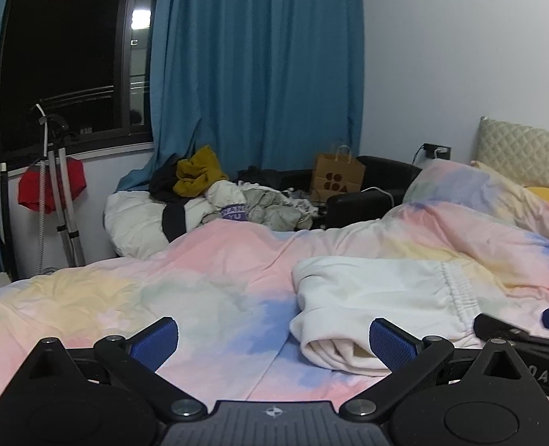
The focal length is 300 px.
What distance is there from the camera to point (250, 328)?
1.613ft

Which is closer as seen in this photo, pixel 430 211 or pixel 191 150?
pixel 430 211

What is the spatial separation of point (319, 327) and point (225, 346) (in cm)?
15.9

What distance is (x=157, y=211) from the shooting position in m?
1.340

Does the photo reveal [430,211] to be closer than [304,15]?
Yes

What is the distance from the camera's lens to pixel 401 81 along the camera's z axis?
1803 mm

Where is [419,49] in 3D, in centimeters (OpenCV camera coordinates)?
(94.4, -117.7, 159.5)

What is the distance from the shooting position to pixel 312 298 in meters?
0.465

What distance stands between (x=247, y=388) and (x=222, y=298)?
0.228 meters

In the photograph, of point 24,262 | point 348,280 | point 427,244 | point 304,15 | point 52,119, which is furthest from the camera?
point 304,15

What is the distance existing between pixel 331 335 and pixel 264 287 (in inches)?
8.51

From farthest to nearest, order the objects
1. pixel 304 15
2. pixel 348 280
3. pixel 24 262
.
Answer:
pixel 304 15, pixel 24 262, pixel 348 280

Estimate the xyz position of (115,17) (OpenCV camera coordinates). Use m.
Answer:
(-1.065, -1.427, 1.479)

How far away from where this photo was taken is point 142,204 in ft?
4.481

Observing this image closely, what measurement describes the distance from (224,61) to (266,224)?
1086 mm

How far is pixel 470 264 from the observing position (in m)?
0.685

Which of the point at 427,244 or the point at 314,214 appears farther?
the point at 314,214

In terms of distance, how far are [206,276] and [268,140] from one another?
1442mm

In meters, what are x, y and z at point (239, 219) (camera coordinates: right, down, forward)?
(-0.149, -0.018, 1.283)

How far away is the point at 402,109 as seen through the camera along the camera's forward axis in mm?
1853

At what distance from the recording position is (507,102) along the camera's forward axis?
1.158 metres

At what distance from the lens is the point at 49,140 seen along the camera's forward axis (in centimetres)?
120.3

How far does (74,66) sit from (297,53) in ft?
4.973
